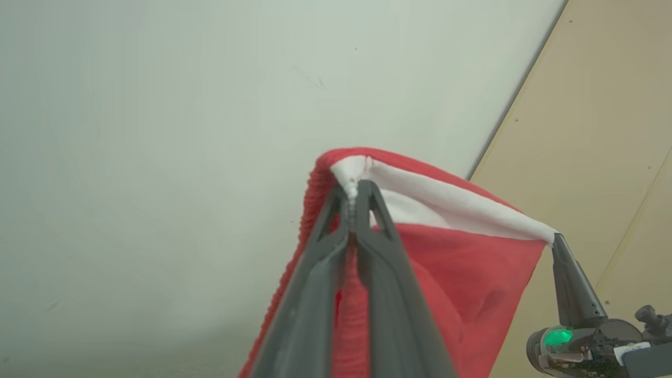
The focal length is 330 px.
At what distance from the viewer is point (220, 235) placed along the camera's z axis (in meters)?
0.666

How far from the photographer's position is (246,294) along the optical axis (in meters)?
0.779

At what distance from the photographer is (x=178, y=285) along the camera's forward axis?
0.633 metres

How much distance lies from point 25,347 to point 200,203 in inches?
12.74

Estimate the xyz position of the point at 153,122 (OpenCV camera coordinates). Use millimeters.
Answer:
(-274, -99, 491)

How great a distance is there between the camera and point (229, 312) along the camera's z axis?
760 millimetres

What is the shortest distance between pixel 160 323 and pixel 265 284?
0.247 meters

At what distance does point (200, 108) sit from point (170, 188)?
145 millimetres

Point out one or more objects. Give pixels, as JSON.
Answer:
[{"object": "beige cabinet", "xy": [642, 129]}]

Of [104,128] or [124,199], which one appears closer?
[104,128]

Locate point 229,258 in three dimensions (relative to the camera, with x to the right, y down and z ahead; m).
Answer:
(-0.226, 0.148, 0.704)

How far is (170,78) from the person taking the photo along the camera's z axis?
1.511ft

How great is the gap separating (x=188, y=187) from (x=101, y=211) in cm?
13.3

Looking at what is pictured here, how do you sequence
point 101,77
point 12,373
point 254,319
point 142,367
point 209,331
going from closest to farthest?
point 101,77, point 12,373, point 142,367, point 209,331, point 254,319

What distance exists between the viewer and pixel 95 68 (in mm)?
405

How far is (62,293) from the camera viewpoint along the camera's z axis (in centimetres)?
48.6

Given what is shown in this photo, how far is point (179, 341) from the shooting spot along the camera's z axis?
68.0 centimetres

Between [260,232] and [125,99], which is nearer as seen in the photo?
[125,99]
